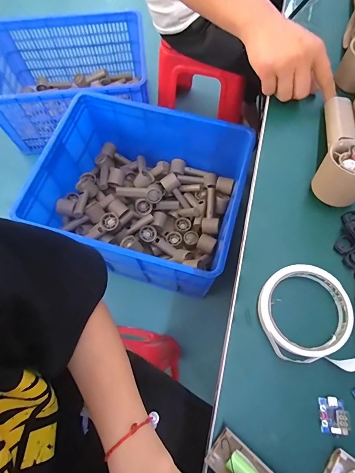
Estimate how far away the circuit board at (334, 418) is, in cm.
27.4
